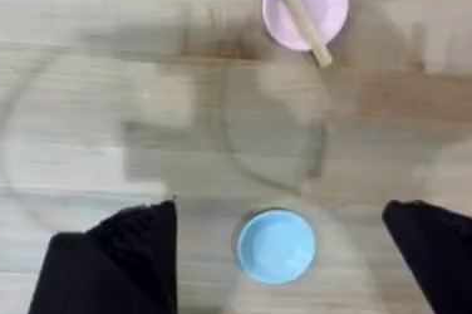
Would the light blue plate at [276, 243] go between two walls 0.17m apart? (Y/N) Y.
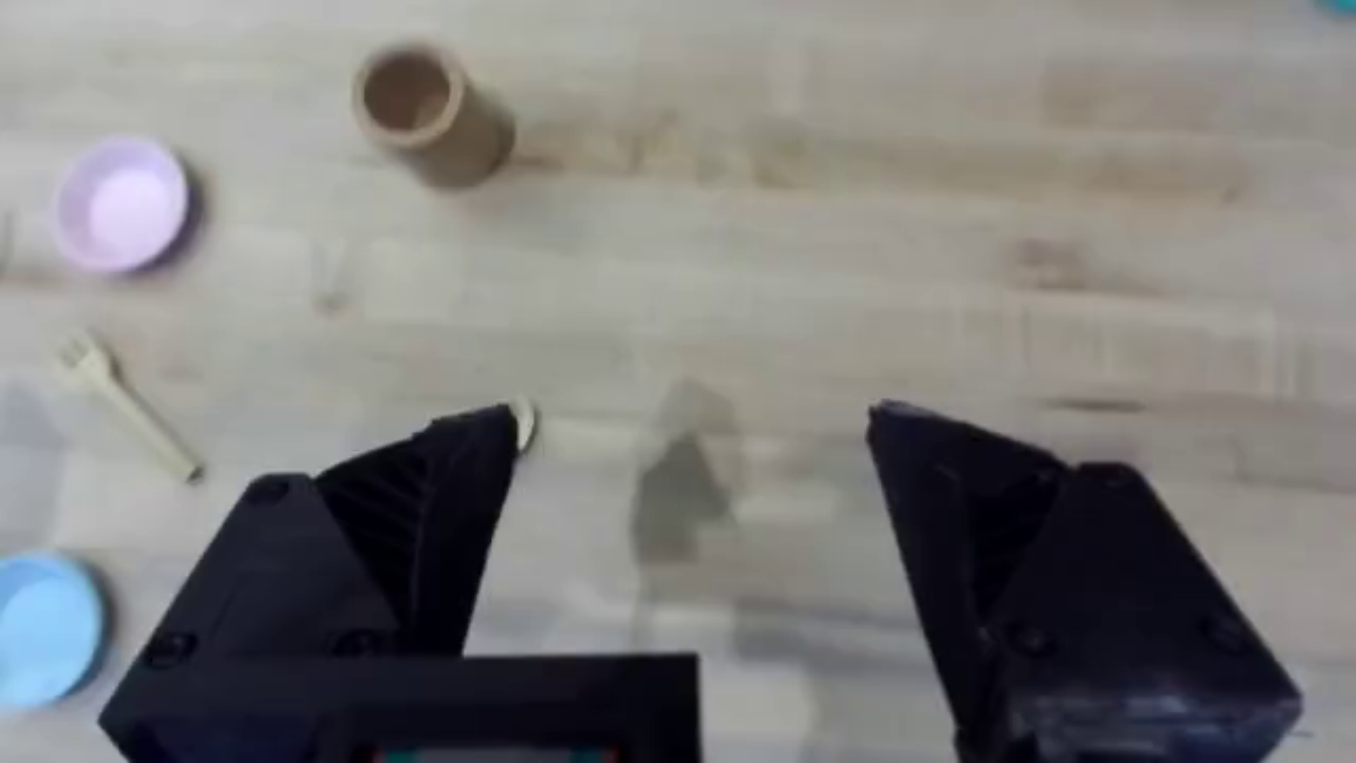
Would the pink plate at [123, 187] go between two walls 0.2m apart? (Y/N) Y.
